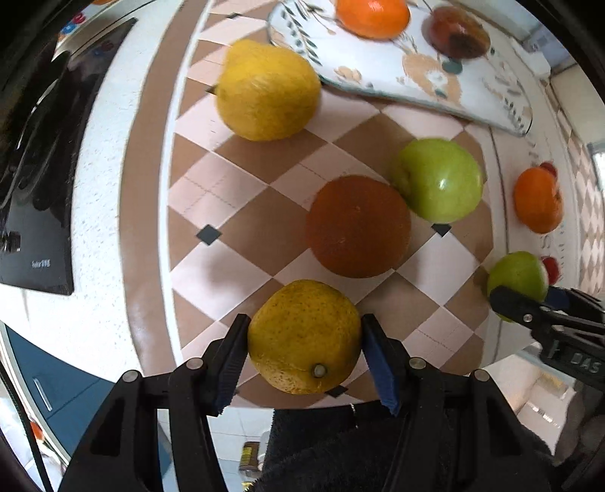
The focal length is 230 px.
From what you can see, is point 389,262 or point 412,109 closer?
point 389,262

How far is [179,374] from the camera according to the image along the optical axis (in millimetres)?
63

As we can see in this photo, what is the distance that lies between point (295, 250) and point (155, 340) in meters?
0.13

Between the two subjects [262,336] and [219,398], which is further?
[262,336]

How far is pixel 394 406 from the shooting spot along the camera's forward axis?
61mm

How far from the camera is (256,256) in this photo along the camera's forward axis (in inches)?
5.84

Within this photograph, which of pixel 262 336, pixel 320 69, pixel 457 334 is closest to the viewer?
pixel 262 336

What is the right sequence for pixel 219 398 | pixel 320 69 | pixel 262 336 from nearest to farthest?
1. pixel 219 398
2. pixel 262 336
3. pixel 320 69

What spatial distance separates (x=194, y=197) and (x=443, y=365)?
238 mm

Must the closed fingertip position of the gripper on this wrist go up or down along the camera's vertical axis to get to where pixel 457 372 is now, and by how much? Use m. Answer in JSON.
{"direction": "down", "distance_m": 0.071}

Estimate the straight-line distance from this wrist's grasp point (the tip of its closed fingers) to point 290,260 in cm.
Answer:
3.8

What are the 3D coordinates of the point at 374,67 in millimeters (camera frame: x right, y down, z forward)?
(56, -151, 133)

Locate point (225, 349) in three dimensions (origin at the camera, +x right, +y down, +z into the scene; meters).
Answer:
(-0.031, 0.037, 0.083)

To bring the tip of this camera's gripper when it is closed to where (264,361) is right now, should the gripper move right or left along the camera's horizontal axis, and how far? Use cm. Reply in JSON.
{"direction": "left", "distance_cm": 1.8}

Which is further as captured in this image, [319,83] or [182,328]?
[182,328]

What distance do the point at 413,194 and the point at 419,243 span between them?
0.05m

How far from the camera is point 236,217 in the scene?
0.480 ft

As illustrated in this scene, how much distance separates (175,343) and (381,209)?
0.553 ft

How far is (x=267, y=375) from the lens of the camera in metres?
0.10

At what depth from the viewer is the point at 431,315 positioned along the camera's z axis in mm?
153

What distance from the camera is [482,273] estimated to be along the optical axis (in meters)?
0.15

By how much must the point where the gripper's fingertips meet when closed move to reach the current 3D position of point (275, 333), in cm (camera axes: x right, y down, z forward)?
(-1.2, -0.3, -3.7)

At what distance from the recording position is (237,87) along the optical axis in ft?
0.29

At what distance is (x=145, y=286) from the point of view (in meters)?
0.15

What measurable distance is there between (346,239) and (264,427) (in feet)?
4.23

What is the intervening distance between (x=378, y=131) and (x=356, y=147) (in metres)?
0.02

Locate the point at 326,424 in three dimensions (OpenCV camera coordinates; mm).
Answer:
(32, 247, 276)
